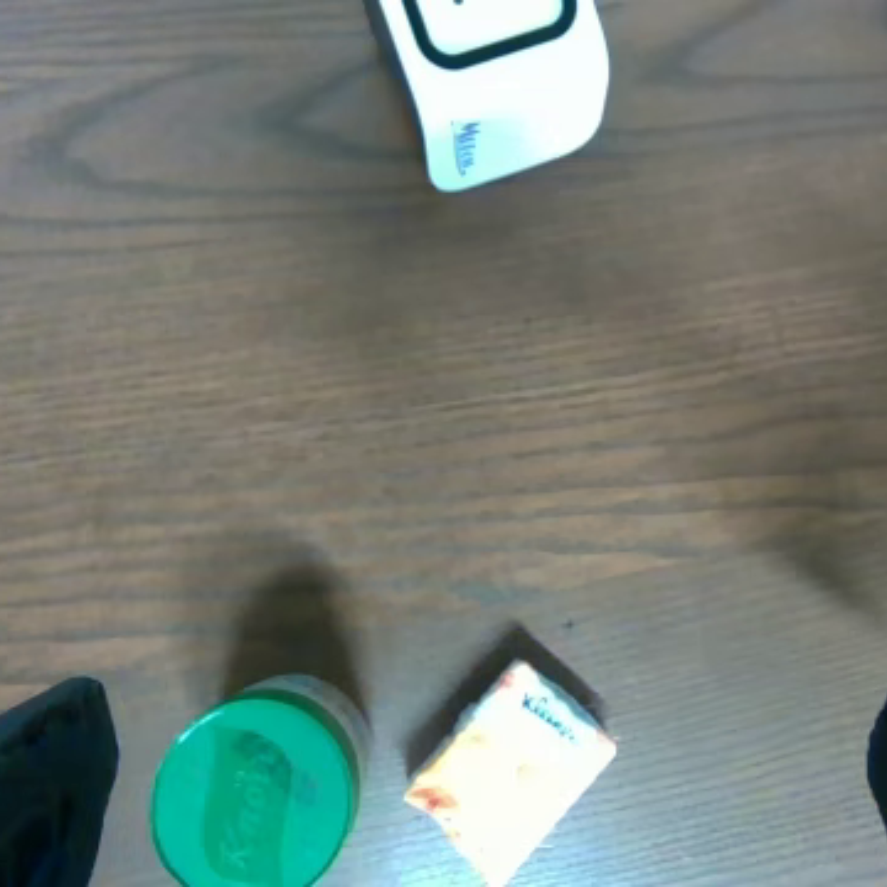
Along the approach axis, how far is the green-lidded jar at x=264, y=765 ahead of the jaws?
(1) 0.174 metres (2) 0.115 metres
(2)
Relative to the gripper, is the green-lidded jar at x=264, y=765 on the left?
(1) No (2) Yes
(2)
